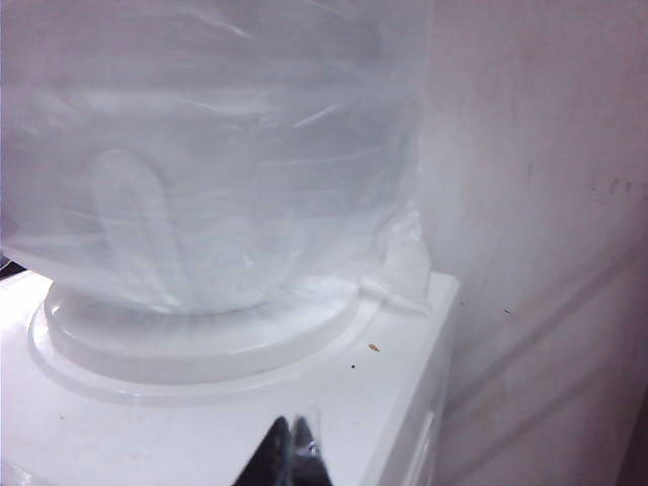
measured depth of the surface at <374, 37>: 17.7 centimeters.
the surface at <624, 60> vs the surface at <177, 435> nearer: The surface at <177, 435>.
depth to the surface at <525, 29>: 32.1 centimeters.
